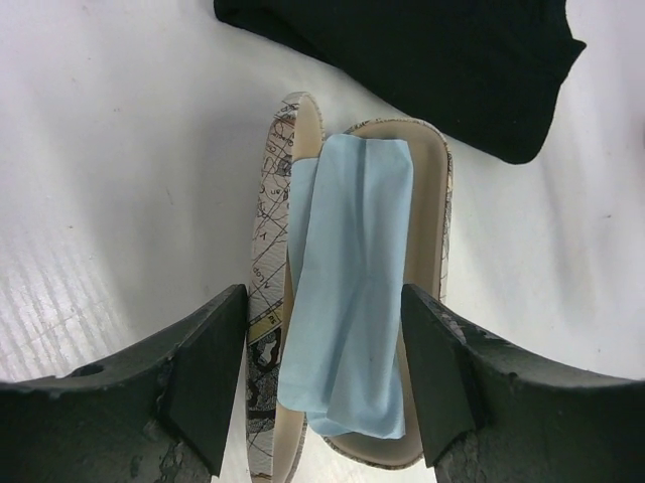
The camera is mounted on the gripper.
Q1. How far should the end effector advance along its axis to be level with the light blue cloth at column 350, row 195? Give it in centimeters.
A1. 5.1 centimeters

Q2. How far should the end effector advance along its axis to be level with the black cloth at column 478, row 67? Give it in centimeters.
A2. 13.3 centimeters

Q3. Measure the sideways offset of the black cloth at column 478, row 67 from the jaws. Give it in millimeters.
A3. 87 millimeters to the right

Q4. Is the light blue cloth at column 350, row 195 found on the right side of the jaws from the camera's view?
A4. yes

